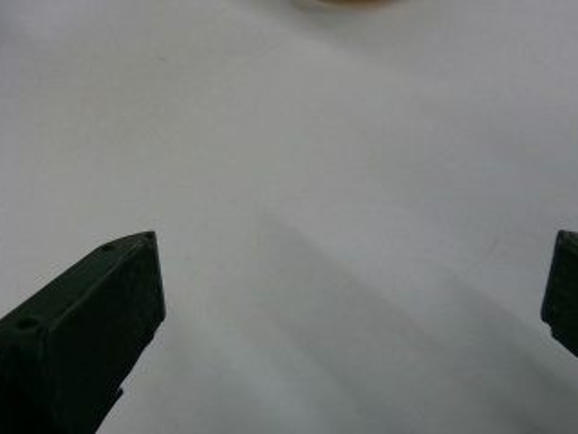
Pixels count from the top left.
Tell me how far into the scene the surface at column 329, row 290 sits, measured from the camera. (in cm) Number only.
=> 13.0
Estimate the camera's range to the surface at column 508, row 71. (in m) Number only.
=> 0.159
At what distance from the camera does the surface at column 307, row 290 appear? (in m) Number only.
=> 0.131
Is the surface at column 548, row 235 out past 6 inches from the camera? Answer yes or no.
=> no
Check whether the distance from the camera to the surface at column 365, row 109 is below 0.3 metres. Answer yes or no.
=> yes
